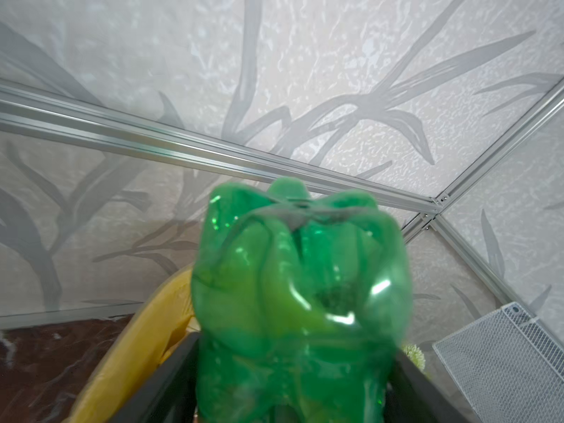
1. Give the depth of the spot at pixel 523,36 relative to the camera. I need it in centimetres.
36.8
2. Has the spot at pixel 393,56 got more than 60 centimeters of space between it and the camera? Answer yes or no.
No
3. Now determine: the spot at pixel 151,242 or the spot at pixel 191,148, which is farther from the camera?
spot at pixel 151,242
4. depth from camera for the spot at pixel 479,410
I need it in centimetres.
52.4
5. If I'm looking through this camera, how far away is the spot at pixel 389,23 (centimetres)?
29.1
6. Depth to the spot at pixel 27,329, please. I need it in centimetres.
41.0
